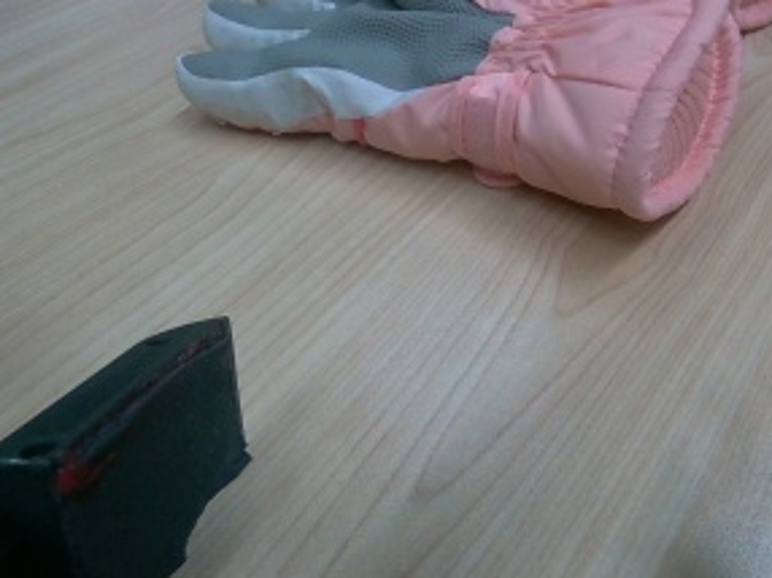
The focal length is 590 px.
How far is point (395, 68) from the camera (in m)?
0.184
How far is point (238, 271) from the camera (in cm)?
17.0
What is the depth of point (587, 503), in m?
0.117
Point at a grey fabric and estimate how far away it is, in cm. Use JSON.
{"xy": [411, 44], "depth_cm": 18.5}
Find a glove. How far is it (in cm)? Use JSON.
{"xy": [573, 93], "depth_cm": 15.4}
